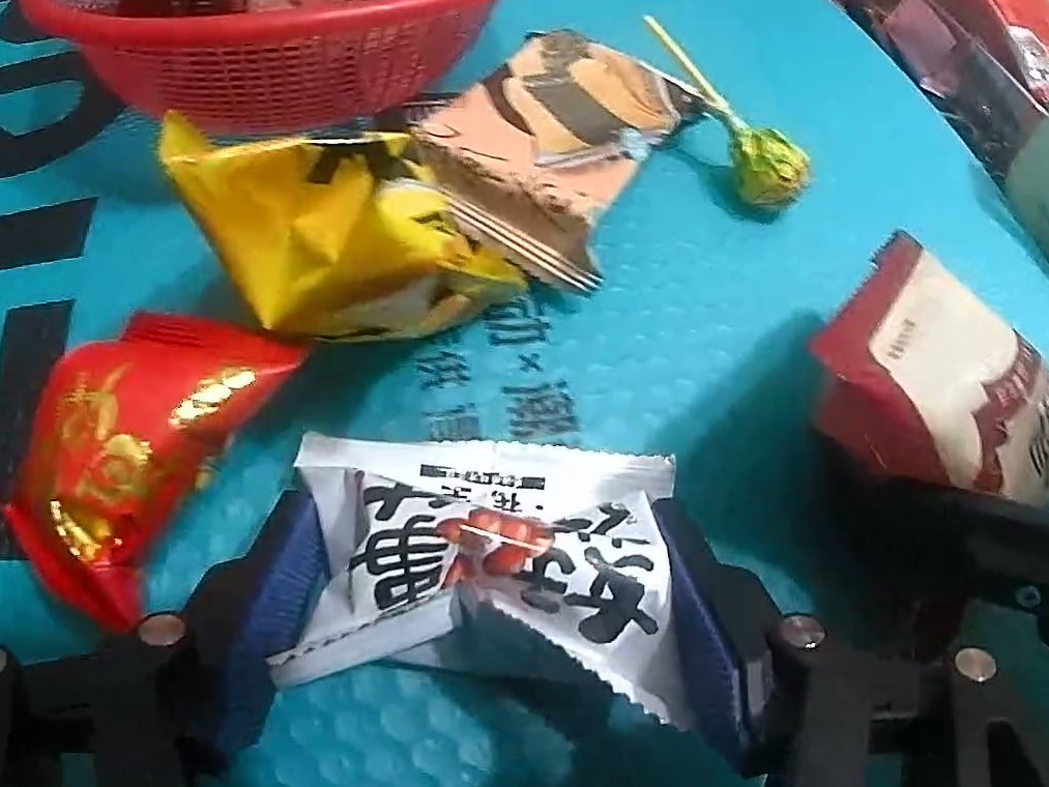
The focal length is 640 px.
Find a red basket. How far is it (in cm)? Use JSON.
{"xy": [292, 55], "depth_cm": 13.9}
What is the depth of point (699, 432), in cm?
14.6
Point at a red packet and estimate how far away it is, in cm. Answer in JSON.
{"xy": [126, 438], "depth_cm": 9.5}
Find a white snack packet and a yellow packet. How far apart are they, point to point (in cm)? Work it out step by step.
White snack packet: pixel (511, 572), depth ≈ 9.2 cm
Yellow packet: pixel (322, 221), depth ≈ 10.6 cm
Offset in the image plane ≈ 6.4 cm
Depth offset = 10.6 − 9.2 = 1.4 cm
Straight-line distance = √(offset in the image plane² + depth offset²) = √(6.4² + 1.4²) = 6.6 cm
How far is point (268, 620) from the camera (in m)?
0.084
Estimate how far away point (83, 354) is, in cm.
10.2
